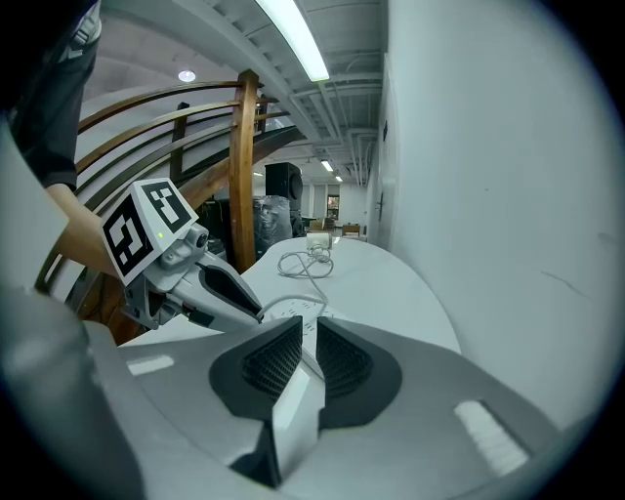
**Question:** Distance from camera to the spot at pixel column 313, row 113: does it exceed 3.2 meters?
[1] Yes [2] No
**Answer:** [2]

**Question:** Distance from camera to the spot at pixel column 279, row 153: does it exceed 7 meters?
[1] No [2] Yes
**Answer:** [1]

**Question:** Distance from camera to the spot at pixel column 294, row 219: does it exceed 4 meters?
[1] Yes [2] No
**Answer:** [2]

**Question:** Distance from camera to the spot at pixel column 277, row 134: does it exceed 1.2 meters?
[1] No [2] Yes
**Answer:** [2]

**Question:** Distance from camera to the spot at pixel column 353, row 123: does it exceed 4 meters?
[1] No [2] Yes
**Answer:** [1]

